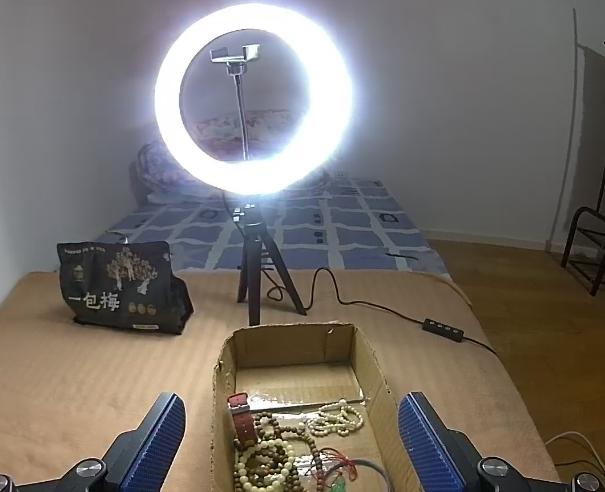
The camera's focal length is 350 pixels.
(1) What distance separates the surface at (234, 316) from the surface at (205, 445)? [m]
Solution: 0.26 m
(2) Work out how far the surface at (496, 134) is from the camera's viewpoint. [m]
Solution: 1.59 m
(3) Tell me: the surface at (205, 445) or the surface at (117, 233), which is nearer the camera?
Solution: the surface at (205, 445)
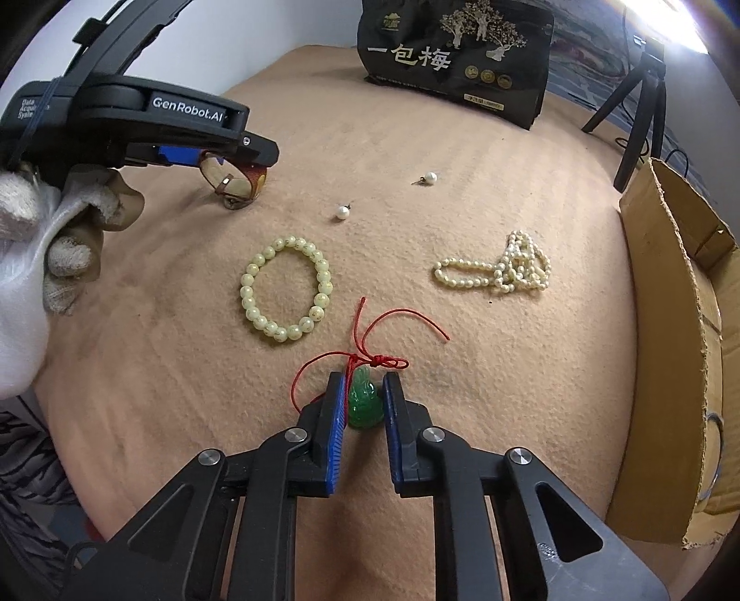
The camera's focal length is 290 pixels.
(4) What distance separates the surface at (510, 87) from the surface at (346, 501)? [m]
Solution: 0.36 m
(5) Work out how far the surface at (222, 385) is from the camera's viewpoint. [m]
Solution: 0.13 m
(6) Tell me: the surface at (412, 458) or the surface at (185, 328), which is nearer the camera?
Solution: the surface at (412, 458)
